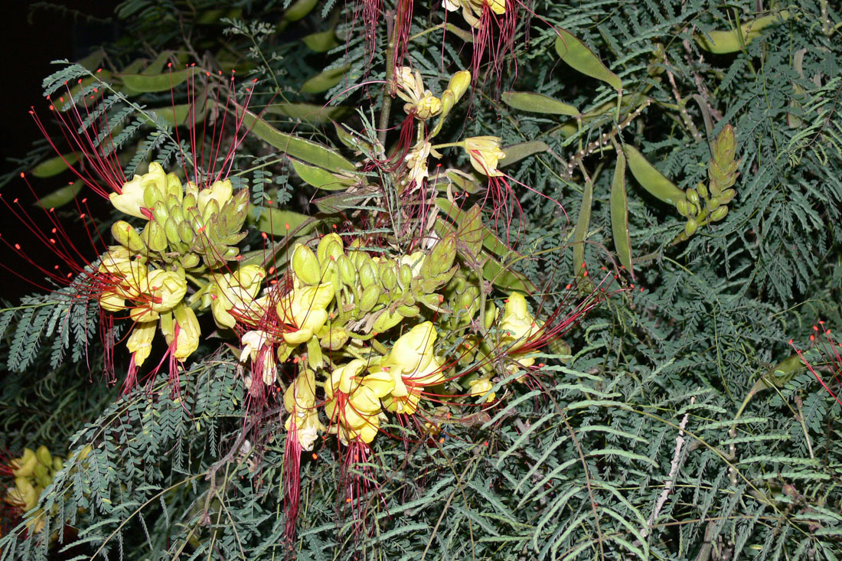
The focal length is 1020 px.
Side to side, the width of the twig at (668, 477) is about 0.5 centimeters.
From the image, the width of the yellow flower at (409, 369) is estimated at 3.5 centimeters.
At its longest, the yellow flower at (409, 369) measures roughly 5.4 centimeters.
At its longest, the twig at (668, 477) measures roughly 8.2 centimeters.
